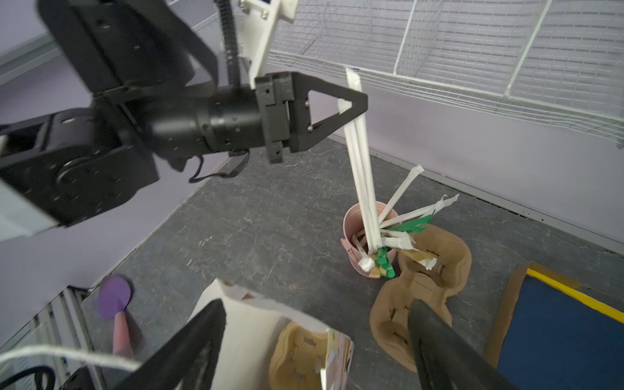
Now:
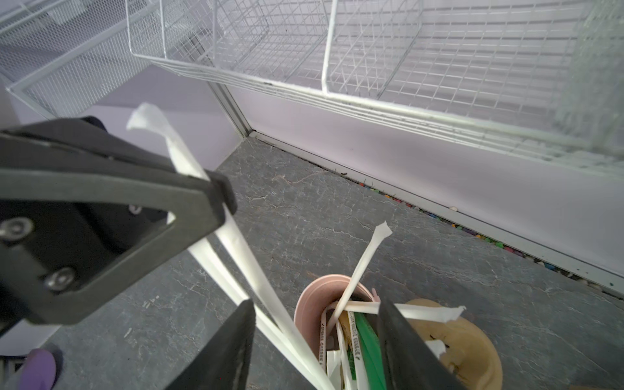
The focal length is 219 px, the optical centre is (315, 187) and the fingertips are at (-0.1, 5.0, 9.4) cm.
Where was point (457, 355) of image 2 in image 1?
[444, 259]
